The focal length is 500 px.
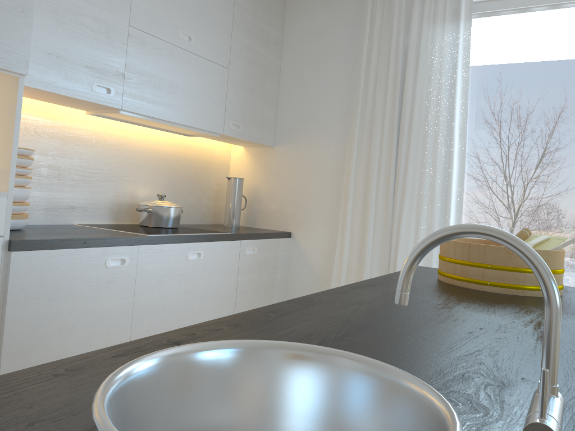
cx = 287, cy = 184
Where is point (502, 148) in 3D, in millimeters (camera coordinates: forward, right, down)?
(2923, 1263, -207)

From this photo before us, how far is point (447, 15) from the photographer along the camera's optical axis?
117 inches

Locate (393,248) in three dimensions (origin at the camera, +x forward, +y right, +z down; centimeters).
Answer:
(300, 64, 39)

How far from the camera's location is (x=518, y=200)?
286cm

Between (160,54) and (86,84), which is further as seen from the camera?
(160,54)

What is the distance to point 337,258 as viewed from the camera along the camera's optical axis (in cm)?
323

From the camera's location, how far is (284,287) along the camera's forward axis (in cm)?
346

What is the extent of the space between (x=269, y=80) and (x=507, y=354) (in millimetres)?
2937

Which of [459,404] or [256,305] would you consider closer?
[459,404]

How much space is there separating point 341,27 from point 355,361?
302 centimetres

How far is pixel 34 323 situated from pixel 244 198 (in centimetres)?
191

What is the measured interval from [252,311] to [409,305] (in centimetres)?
40

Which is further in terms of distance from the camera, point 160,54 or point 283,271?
point 283,271

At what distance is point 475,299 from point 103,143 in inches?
87.2

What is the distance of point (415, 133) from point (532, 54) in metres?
0.79

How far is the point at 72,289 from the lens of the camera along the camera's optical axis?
6.59 feet

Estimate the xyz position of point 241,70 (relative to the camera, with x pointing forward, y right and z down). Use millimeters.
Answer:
(3237, -302, -741)

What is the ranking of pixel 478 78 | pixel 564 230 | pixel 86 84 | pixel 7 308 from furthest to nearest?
pixel 478 78
pixel 564 230
pixel 86 84
pixel 7 308

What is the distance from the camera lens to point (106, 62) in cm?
234

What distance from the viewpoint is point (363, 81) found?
323 centimetres

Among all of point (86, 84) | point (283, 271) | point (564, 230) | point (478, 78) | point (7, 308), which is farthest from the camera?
point (283, 271)

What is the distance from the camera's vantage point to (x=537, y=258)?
0.45 meters

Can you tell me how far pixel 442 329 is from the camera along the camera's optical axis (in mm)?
949
